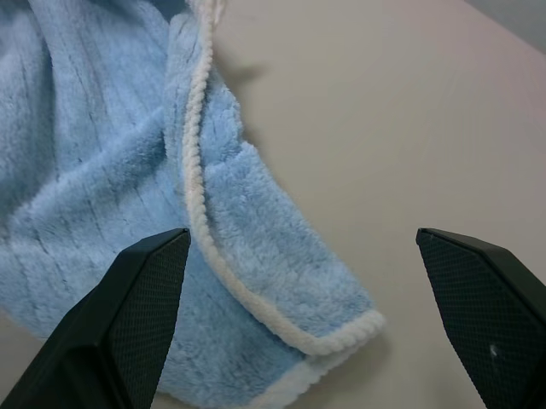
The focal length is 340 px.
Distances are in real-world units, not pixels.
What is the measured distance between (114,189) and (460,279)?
136mm

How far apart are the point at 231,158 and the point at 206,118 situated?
0.023m

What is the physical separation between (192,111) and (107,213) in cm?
5.8

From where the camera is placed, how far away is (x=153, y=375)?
7.3 centimetres

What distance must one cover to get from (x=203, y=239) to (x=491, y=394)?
10.1cm

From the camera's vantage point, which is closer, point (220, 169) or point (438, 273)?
point (438, 273)

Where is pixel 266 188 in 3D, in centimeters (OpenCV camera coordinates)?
(-0.1, -0.7, 15.0)

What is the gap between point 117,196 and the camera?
15.0cm

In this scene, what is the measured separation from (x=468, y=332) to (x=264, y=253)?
8.3 cm

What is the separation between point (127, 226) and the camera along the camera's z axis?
14.5cm

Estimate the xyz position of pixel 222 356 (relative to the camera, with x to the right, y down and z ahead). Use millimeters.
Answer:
(-17, 57, 126)

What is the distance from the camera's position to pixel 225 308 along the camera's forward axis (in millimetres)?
135

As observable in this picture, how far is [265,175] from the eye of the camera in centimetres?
15.2

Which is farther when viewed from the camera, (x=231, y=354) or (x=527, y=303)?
(x=231, y=354)

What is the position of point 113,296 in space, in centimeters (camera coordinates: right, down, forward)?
(-2.9, 1.7, 6.3)

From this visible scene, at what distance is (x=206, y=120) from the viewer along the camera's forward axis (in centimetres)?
15.5

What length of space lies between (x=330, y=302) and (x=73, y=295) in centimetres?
9.8

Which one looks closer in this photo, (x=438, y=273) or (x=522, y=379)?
(x=522, y=379)

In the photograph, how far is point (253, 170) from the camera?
0.150m

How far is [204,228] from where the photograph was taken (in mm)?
138

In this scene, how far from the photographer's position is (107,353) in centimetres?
5.6

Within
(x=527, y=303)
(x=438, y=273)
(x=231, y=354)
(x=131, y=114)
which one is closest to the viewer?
(x=527, y=303)

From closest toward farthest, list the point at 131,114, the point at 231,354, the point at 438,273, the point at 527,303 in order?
the point at 527,303 → the point at 438,273 → the point at 231,354 → the point at 131,114
